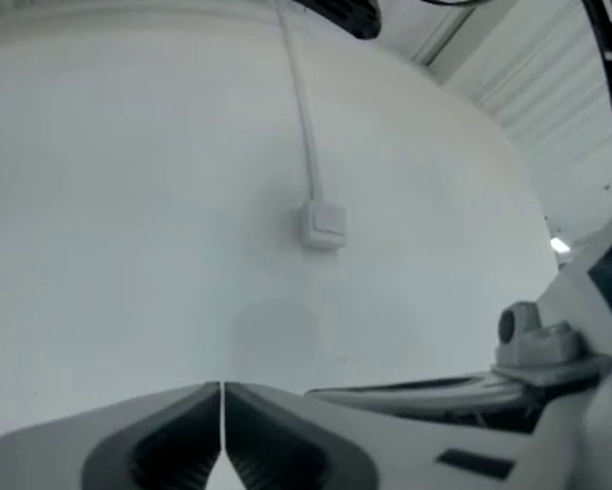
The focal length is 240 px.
Taking 1.1 m as the threshold, is pixel column 383, row 151 beyond it from the camera? Yes or no?
=> No
What's the depth to pixel column 111, row 236? Round it. Tell me briefly.
=> The estimated depth of pixel column 111, row 236 from the camera is 0.33 m.
Between pixel column 222, row 362 and pixel column 113, row 302, how far is it? Round it. Tell me briefly.
=> Between pixel column 113, row 302 and pixel column 222, row 362, the distance is 0.21 m.
Looking at this photo, what's the depth of pixel column 10, row 326? Round it. Tell me briefly.
=> The camera sees pixel column 10, row 326 at a depth of 0.19 m.
How far back from the lens is pixel column 158, row 278? Round it. Tell me briefly.
=> The range from the camera to pixel column 158, row 278 is 0.35 m.
Is the separation between pixel column 281, row 333 and the camera under 0.6 m? Yes or no?
=> Yes
How far away does pixel column 222, row 362 sit from the point where this was shot? Round it. Tell me briefly.
=> Relative to the camera, pixel column 222, row 362 sits at a depth of 0.35 m.
